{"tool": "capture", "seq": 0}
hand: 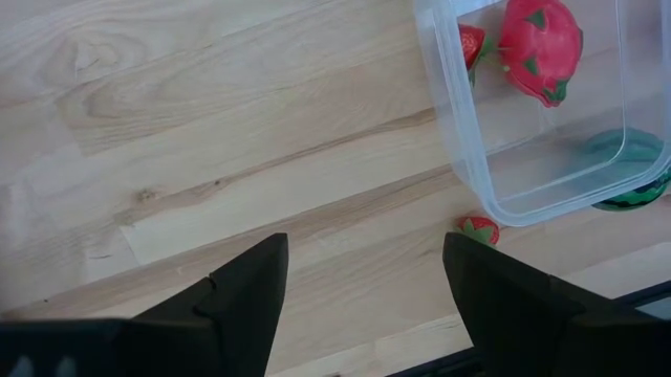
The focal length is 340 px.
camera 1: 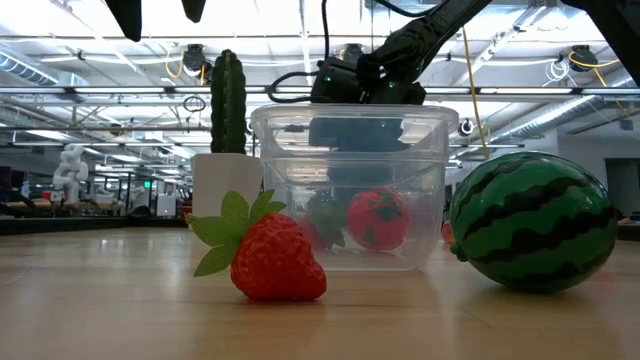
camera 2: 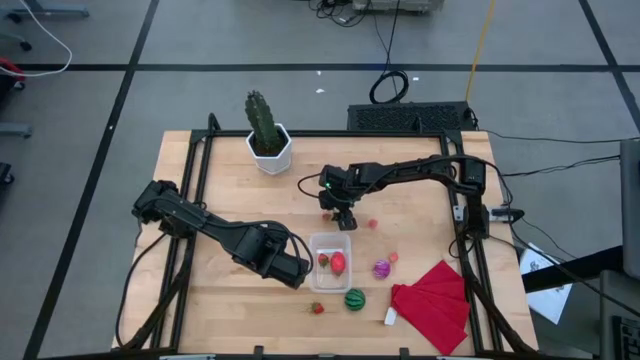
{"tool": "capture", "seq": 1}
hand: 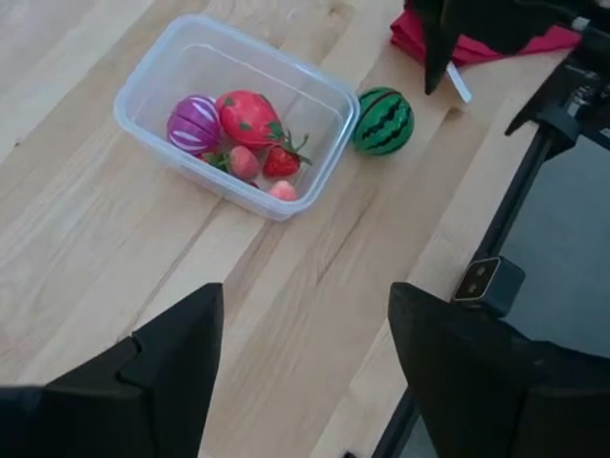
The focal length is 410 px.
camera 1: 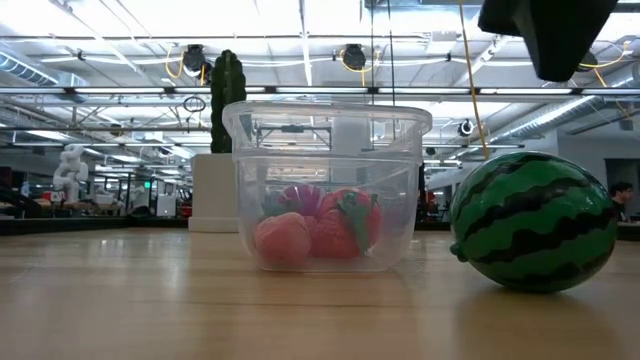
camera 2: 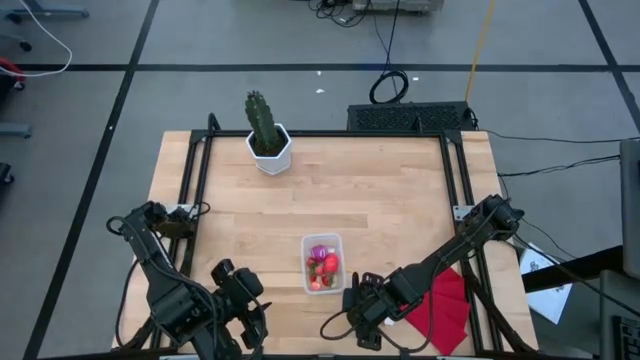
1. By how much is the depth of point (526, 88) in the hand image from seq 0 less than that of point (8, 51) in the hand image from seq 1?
167 mm
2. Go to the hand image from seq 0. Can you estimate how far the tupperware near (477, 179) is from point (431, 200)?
42 mm
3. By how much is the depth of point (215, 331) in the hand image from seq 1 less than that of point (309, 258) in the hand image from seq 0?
192 mm
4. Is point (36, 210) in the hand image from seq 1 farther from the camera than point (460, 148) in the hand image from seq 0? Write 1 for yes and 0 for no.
1
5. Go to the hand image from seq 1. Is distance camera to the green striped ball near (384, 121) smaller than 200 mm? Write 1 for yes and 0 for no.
0
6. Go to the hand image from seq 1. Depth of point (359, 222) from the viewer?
399 mm
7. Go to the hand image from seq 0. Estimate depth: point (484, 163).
279 mm
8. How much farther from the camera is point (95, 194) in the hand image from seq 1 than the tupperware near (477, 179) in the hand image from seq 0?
83 mm
